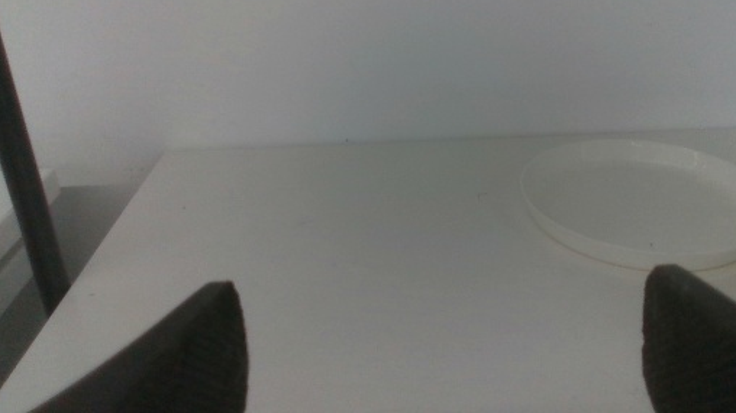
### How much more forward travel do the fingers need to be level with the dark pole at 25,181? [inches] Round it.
11 in

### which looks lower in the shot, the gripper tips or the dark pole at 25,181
the gripper tips

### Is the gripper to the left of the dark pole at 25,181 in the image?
no

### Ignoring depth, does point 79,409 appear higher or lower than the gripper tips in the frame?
lower

